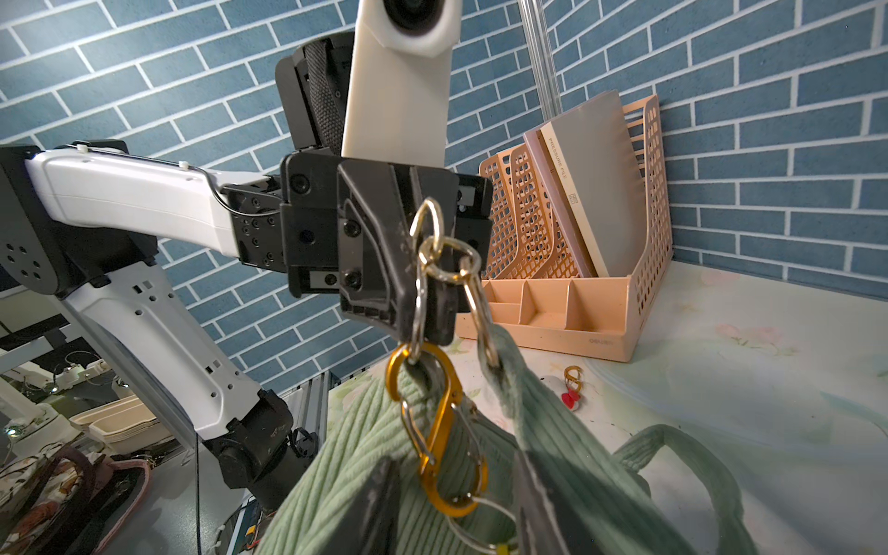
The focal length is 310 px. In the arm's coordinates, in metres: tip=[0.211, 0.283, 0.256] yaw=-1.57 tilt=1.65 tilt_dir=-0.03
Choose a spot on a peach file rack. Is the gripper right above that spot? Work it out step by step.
Peach file rack: at (584, 317)
Going straight down, the gripper lands at: (450, 465)
Error right in the image ≈ 0.150 m
Error up in the image ≈ 0.367 m
Image right, in the arm's axes = (cos(yaw), sin(yaw)) = (cos(-1.57), sin(-1.57)) = (0.001, -1.000)
Image up, in the arm's axes = (-sin(yaw), cos(yaw)) = (1.000, 0.001)
Move = error right × image right + error up × image up = 0.150 × (0.001, -1.000) + 0.367 × (1.000, 0.001) = (0.367, -0.150) m
Target = tip + move = (0.211, 0.283) + (0.367, -0.150) = (0.578, 0.133) m
Distance to move = √(0.367² + (-0.150)²) = 0.396 m
Lined up (within 0.02 m)? 0.396 ≥ 0.02, so no
